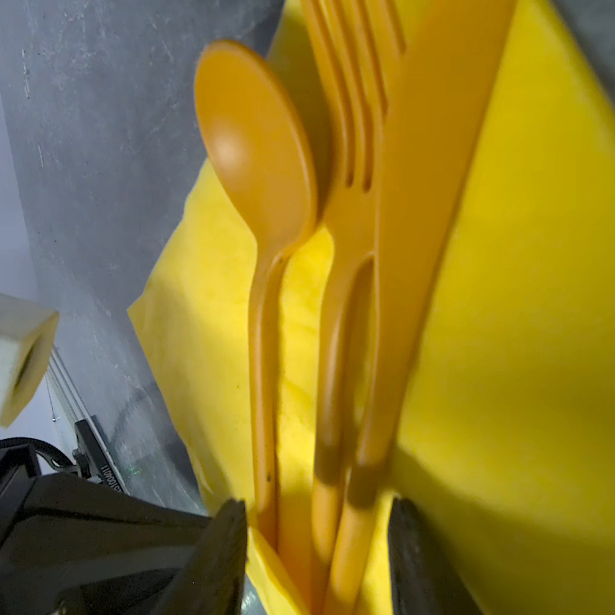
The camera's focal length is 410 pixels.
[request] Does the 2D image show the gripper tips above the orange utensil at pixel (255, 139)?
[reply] No.
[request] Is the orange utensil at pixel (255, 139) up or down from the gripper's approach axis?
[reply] up
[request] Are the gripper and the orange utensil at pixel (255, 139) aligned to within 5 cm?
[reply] No.
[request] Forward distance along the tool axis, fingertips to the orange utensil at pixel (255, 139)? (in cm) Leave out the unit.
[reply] 2.8
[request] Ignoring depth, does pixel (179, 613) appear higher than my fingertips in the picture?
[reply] No.
